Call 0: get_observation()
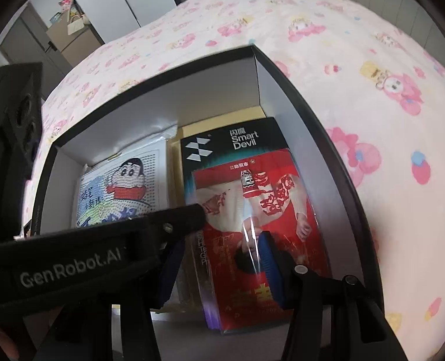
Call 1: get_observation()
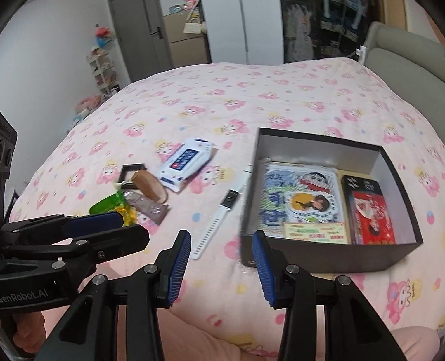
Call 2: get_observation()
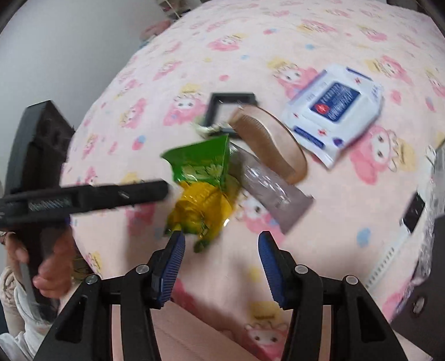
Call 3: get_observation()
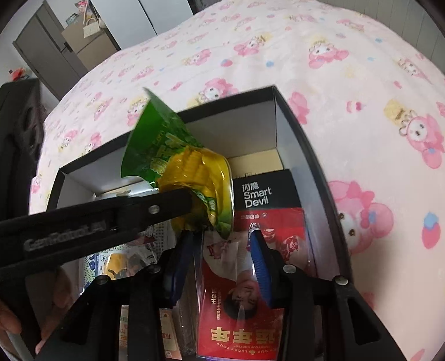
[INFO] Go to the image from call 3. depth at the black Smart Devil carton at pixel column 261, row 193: 0.162 m
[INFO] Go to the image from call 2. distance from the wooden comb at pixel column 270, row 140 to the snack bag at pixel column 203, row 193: 0.098 m
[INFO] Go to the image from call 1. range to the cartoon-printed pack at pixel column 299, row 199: 0.294 m
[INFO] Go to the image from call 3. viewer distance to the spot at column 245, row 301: 0.119 m
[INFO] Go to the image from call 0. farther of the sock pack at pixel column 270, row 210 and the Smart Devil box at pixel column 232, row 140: The Smart Devil box
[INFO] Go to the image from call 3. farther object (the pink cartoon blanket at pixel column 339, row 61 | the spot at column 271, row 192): The pink cartoon blanket at pixel column 339, row 61
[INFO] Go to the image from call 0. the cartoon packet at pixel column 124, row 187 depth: 0.178 m
